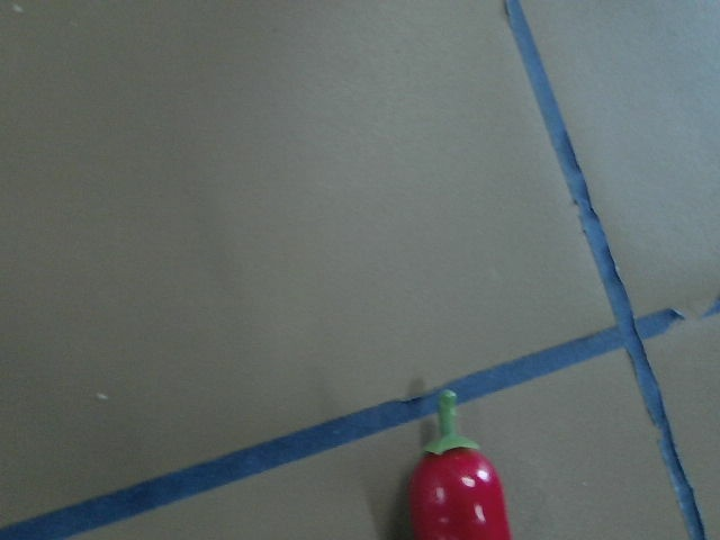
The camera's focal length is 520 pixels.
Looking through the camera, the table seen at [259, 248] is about 20.5cm away.
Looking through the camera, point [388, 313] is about 21.1cm away.
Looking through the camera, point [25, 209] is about 19.0cm away.
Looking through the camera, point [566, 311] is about 22.8cm away.
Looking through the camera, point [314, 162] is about 21.7cm away.
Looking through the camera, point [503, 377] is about 21.6cm away.
